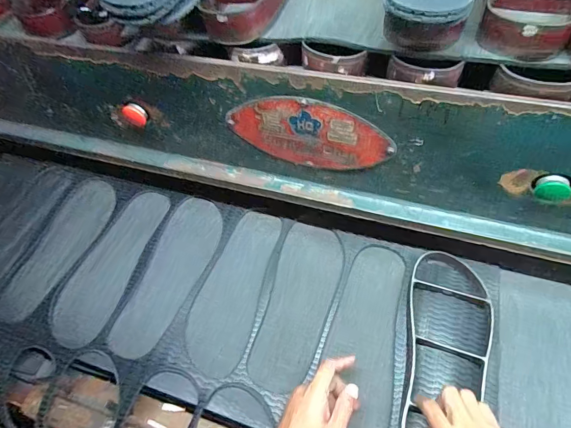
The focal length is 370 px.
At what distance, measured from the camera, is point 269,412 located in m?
0.52

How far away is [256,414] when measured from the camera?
0.52 meters

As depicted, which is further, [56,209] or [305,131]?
[56,209]

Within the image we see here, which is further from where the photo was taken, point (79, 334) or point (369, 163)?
point (79, 334)

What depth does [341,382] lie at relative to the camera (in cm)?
50.1

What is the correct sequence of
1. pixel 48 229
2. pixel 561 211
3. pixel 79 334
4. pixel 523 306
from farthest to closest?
pixel 48 229, pixel 79 334, pixel 523 306, pixel 561 211

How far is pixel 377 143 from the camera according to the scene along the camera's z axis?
1.534 feet

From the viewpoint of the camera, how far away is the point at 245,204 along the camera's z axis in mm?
693

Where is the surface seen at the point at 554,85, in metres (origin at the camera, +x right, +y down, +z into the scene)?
(0.271, -0.130, 0.347)

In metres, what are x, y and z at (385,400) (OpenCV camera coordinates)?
(0.136, 0.248, 0.507)

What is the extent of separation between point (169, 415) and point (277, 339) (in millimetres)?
198

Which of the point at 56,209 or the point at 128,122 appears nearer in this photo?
the point at 128,122

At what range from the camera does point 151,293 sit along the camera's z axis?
0.62 meters

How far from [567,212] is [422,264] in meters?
0.21

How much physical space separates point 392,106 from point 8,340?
690mm

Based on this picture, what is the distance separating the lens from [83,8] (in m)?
0.51

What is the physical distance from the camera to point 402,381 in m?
0.51

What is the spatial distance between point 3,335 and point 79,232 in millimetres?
194

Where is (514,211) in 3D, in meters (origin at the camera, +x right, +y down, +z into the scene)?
(0.313, -0.005, 0.488)

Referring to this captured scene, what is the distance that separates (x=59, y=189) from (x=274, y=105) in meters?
0.55

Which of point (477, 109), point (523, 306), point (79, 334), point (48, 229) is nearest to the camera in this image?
point (477, 109)

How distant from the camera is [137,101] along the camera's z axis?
0.56 metres

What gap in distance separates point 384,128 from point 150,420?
54.2cm
